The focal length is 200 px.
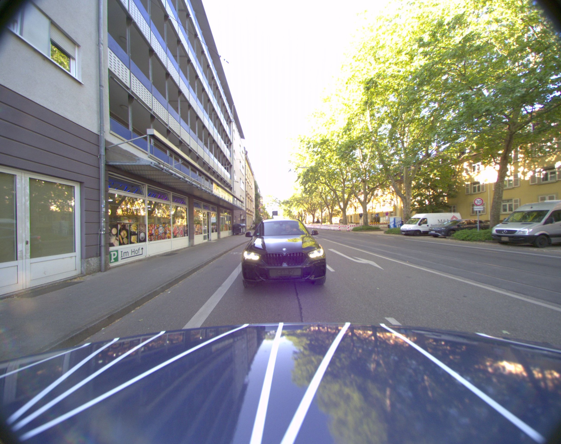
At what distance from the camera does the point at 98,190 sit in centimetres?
552

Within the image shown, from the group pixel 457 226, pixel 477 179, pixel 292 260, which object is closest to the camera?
pixel 292 260

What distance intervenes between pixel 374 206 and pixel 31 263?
58.4m

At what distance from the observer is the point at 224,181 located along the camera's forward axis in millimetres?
20995

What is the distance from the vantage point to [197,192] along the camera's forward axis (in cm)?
998

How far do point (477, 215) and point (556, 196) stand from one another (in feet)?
25.3

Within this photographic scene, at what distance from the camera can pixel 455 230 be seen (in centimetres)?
1709

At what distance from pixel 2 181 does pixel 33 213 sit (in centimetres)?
75

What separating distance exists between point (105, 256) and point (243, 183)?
29.0 metres

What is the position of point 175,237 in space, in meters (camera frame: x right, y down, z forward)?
(-5.57, 0.70, 10.31)

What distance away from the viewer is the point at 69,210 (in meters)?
4.90

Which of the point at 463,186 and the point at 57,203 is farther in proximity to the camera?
the point at 463,186

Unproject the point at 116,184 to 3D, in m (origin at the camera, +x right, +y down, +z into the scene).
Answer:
(-5.69, -1.37, 6.79)

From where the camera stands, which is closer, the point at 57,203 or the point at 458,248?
the point at 57,203

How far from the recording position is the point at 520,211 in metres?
12.2

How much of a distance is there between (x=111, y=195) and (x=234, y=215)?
62.7 feet

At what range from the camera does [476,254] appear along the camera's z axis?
915 centimetres

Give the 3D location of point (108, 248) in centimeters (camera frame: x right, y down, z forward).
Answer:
(-533, 76, 607)

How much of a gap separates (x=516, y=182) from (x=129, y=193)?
36380 millimetres

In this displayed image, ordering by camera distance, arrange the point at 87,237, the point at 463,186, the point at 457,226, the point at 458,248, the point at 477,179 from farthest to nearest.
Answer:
1. the point at 463,186
2. the point at 477,179
3. the point at 457,226
4. the point at 458,248
5. the point at 87,237

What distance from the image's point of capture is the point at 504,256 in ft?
28.4

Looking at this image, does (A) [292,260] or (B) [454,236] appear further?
(B) [454,236]

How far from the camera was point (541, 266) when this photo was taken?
663 cm
